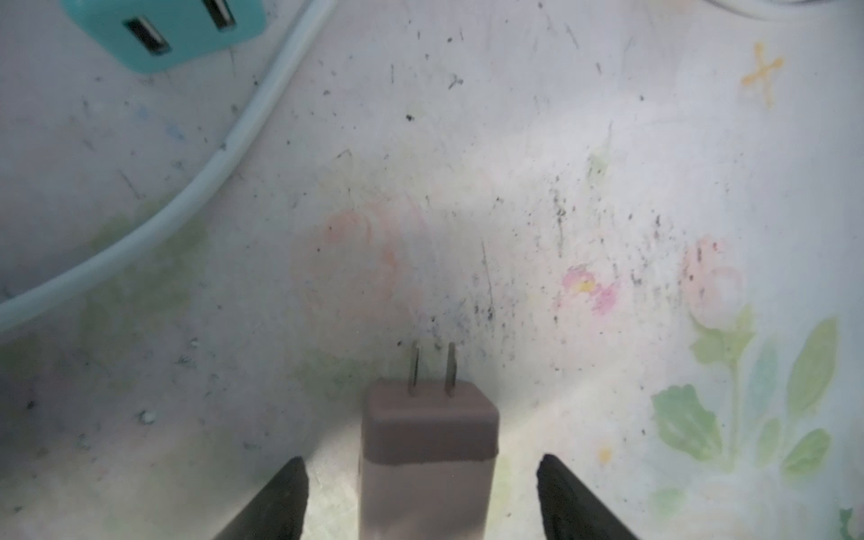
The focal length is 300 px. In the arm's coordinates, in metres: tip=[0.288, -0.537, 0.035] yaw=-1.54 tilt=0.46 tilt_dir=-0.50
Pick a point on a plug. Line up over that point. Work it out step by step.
Plug: at (154, 34)
Spot straight below the gripper: (414, 440)
Error right in the image ~ -0.063 m
Error up in the image ~ 0.107 m
Image right, in the arm's axes = (cos(yaw), sin(yaw)) = (cos(-1.54), sin(-1.54)) = (0.031, -1.000)
Image up, in the arm's axes = (-sin(yaw), cos(yaw)) = (1.000, 0.031)
Move = error right * image right + error up * image up = -0.063 * (0.031, -1.000) + 0.107 * (1.000, 0.031) = (0.105, 0.066) m
New position = tip + move = (0.288, -0.537) + (0.105, 0.066) = (0.393, -0.471) m
Length of the move = sqrt(0.105**2 + 0.066**2) = 0.124 m
Lined up before the move (within 0.02 m)? 0.124 >= 0.02, so no
